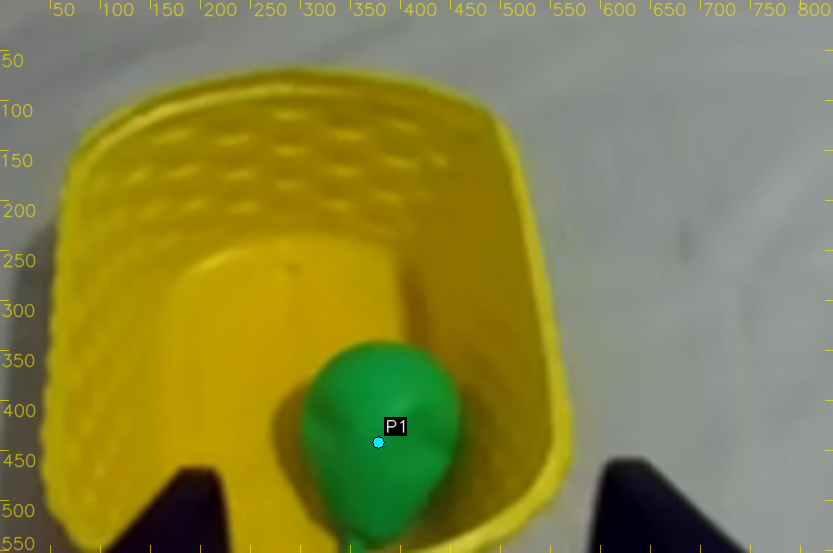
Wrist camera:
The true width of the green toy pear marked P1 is 71 millimeters.
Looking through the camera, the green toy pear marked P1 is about 446 millimeters away.
